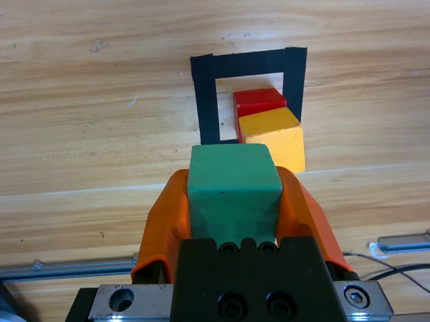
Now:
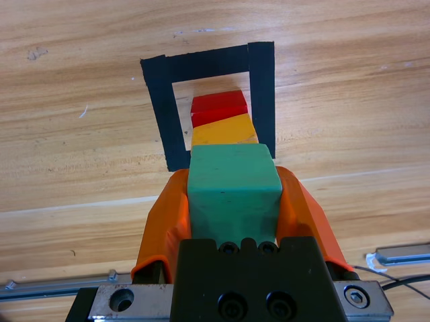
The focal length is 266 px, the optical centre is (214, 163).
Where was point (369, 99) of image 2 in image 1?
[382, 101]
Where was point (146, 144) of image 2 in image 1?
[185, 133]
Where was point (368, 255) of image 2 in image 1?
[371, 243]
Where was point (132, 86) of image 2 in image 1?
[180, 80]
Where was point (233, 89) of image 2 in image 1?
[268, 87]
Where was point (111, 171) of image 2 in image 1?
[149, 157]
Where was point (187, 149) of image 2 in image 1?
[221, 139]
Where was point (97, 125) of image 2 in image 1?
[143, 113]
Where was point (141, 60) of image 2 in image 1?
[191, 57]
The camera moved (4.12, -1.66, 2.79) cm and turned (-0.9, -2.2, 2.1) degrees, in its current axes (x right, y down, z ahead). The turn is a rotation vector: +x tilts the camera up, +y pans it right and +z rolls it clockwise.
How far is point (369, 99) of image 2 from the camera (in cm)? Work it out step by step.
Match in image 1: (382, 101)
Lens distortion: small
With the camera's turn undone = (382, 101) rotated by (0.9, 2.2, -2.1) degrees = (395, 88)
Shift in x = 395 - 369 = 26 px
Pixels from centre = 395 - 214 = 181 px
Depth = (focal length * move right - pixels from centre * move ahead) / shift = (266 * 4.12 - 181 * 2.79) / 26 = (1095.92 - 504.99) / 26 = 590.93 / 26 = 22.7 cm
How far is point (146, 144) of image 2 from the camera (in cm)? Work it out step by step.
Match in image 1: (185, 133)
Lens distortion: small
With the camera's turn undone = (185, 133) rotated by (0.9, 2.2, -2.1) degrees = (194, 130)
Shift in x = 194 - 146 = 48 px
Pixels from centre = 194 - 214 = -20 px
Depth = (focal length * move right - pixels from centre * move ahead) / shift = (266 * 4.12 - (-20) * 2.79) / 48 = (1095.92 - (-55.8)) / 48 = 1151.72 / 48 = 24.0 cm
